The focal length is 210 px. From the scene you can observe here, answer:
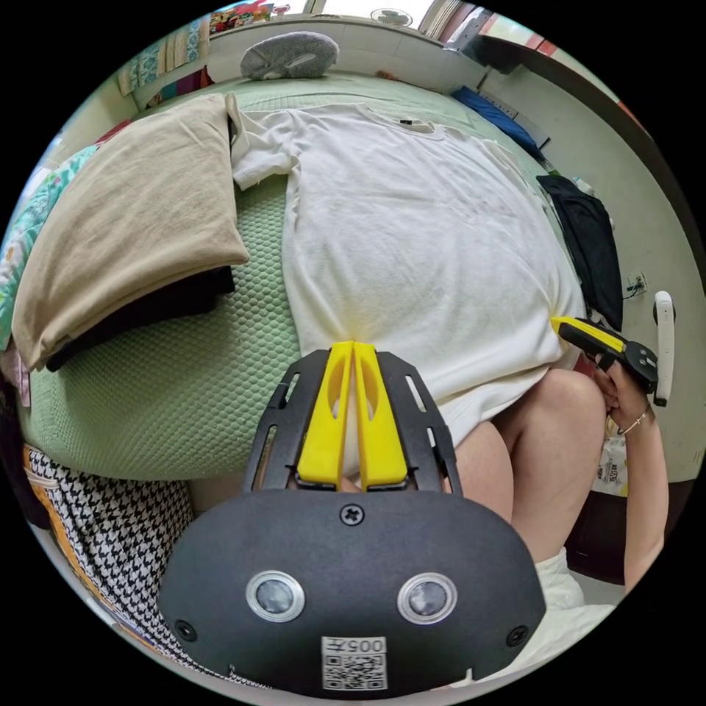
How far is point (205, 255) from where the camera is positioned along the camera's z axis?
0.095m

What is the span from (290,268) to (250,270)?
0.034 m

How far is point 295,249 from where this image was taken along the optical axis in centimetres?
14.9

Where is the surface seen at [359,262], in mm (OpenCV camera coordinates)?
(1, -77, 158)

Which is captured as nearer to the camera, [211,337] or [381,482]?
[381,482]

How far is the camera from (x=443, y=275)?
0.563ft

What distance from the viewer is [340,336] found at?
0.151 m

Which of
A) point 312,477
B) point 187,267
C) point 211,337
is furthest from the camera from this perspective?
point 211,337

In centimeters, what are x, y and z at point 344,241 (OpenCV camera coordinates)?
(-1.1, -9.8, 15.9)

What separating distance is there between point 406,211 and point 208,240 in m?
0.183

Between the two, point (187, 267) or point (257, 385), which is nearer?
point (187, 267)

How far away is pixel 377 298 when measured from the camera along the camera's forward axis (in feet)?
0.518

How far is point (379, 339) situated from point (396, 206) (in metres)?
0.145

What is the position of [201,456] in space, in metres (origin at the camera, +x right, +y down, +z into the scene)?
(-0.131, 0.083, 0.130)

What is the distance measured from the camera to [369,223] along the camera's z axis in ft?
0.546

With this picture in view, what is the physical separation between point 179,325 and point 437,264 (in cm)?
23.0

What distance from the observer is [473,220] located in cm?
19.8

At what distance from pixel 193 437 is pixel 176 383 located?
45mm

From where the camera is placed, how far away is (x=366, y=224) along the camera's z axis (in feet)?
0.544

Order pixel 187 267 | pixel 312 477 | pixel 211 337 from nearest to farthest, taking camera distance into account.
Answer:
1. pixel 312 477
2. pixel 187 267
3. pixel 211 337

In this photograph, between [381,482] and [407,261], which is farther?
[407,261]

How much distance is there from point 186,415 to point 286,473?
0.128m

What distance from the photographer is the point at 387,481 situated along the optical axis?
6.2 cm
